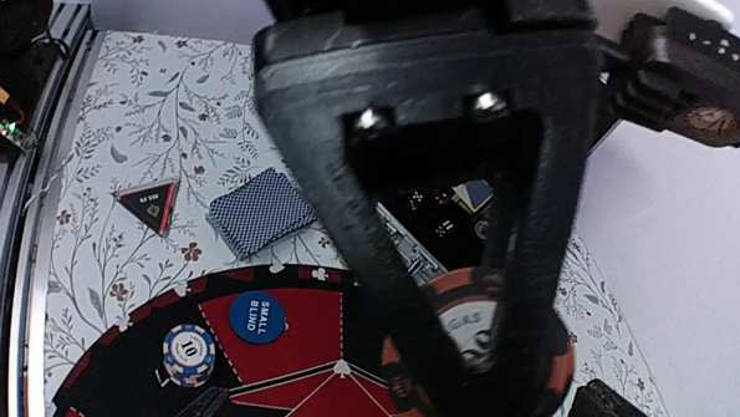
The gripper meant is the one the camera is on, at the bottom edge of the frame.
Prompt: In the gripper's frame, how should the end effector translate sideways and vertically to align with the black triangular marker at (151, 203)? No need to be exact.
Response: left by 9 inches, then down by 3 inches

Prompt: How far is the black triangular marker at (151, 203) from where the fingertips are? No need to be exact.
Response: 14 inches

